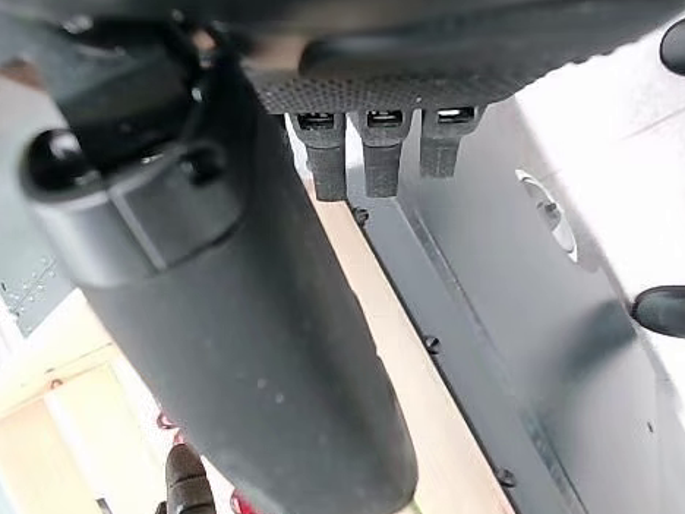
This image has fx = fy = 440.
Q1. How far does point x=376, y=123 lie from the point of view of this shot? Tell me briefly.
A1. The camera is 5.4 inches from point x=376, y=123.

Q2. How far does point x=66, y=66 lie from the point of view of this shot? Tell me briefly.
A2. The camera is 1.9 inches from point x=66, y=66.

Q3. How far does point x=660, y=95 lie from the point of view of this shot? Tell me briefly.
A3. The camera is 20.5 inches from point x=660, y=95.

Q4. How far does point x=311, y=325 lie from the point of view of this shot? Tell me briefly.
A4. The camera is 2.8 inches from point x=311, y=325.

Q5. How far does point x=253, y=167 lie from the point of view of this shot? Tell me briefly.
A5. The camera is 2.4 inches from point x=253, y=167.

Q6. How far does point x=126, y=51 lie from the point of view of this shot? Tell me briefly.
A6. The camera is 2.0 inches from point x=126, y=51.

